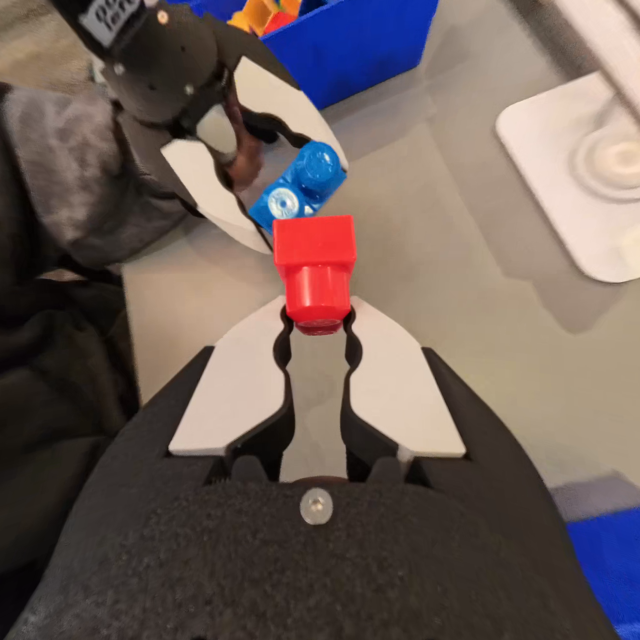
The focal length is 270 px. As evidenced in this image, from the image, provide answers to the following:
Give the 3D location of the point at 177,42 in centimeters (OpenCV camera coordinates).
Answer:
(-8.7, -17.0, 16.4)

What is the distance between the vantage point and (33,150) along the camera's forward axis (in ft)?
0.875

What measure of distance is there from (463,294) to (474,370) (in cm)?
7.7

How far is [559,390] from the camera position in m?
0.245

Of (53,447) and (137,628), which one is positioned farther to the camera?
(53,447)

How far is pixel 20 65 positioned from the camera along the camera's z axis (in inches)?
64.83

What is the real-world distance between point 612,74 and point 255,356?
10.66 inches

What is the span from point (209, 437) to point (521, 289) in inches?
12.26

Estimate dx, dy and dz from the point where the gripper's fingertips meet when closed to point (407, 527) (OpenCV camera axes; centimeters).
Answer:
(1.6, 4.5, -9.7)

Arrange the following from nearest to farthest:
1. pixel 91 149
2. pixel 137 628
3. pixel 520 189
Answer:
pixel 137 628 < pixel 91 149 < pixel 520 189

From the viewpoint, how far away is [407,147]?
1.055ft

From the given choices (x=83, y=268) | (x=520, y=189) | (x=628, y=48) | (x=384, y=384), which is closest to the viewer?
(x=384, y=384)

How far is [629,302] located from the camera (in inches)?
9.86

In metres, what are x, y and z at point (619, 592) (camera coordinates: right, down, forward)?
(0.164, 0.149, 0.147)

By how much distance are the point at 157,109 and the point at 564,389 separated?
0.386m

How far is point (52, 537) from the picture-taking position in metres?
0.266

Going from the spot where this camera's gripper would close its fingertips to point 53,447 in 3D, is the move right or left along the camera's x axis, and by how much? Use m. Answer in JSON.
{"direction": "left", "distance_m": 0.294}

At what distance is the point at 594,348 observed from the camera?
0.811ft

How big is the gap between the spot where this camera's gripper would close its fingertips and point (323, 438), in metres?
0.180

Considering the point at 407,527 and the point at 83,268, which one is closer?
the point at 407,527

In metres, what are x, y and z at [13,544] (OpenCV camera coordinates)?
(-0.274, 0.200, 0.240)

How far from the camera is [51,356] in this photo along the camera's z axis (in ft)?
1.154

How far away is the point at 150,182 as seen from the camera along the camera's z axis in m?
0.286

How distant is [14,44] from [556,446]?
3.198 m

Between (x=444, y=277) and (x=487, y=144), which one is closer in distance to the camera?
(x=444, y=277)

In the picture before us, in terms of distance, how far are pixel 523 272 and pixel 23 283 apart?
590mm

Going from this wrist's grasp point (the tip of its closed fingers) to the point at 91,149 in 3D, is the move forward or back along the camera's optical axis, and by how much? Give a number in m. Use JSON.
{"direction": "forward", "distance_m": 0.115}
